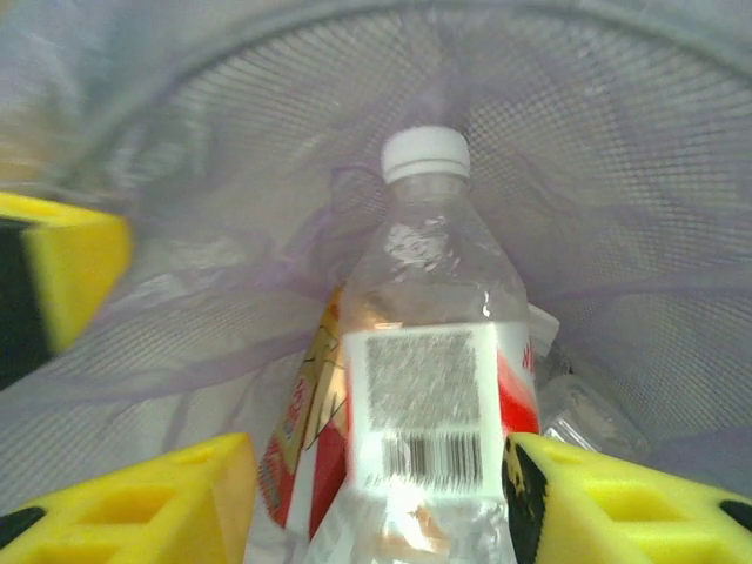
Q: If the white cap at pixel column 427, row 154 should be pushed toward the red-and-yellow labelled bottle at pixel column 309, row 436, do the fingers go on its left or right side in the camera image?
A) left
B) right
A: B) right
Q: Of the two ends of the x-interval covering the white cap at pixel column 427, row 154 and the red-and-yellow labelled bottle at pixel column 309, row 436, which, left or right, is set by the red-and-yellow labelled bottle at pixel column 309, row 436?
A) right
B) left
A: B) left
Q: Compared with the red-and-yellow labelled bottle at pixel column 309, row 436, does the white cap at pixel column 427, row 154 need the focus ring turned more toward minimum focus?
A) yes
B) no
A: A) yes
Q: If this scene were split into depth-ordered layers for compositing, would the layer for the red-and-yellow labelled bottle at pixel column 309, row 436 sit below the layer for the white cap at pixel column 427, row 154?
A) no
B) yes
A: B) yes
